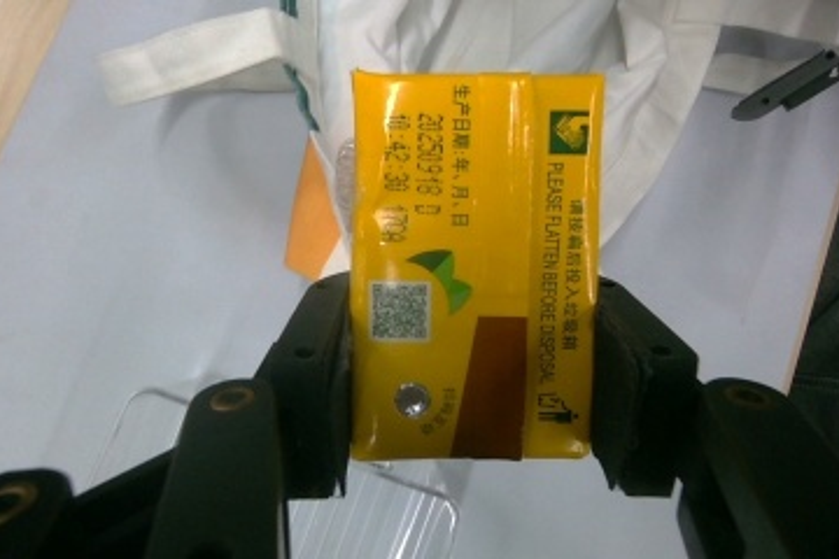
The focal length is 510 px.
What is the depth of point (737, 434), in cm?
6.2
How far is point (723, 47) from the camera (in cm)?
34.0
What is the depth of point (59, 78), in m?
0.310
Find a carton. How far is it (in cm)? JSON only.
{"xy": [474, 280], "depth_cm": 8.5}
